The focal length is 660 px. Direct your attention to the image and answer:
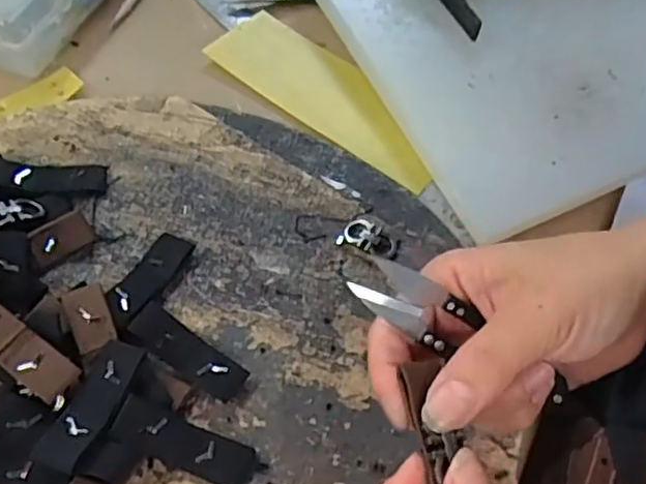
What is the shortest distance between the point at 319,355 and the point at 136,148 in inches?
6.87

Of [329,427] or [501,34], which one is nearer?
[329,427]

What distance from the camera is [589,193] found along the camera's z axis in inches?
15.55

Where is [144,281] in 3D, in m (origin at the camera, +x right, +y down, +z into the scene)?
(-0.091, 0.020, 0.342)

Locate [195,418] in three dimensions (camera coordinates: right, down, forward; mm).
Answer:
(-60, 83, 314)

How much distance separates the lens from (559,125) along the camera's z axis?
0.406 m

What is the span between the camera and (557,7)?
457 mm

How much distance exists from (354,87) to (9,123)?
8.64 inches

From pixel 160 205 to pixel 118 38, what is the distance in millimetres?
171

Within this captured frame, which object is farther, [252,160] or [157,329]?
[252,160]

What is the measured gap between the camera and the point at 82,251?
0.362 meters

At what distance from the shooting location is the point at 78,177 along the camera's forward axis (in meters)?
0.378

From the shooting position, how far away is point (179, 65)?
470mm

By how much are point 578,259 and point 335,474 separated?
14.5 cm

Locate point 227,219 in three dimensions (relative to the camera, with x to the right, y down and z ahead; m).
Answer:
(-0.054, -0.013, 0.376)

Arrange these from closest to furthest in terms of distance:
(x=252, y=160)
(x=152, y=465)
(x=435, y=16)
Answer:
(x=152, y=465)
(x=252, y=160)
(x=435, y=16)

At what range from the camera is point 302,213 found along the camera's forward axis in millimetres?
378

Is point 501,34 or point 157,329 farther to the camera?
point 501,34

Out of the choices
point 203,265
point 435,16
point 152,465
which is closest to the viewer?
point 152,465

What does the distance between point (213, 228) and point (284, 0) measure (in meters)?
0.218

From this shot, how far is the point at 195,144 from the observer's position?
406 millimetres

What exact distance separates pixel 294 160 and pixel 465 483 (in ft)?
0.780

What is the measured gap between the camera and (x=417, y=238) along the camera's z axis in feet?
1.216
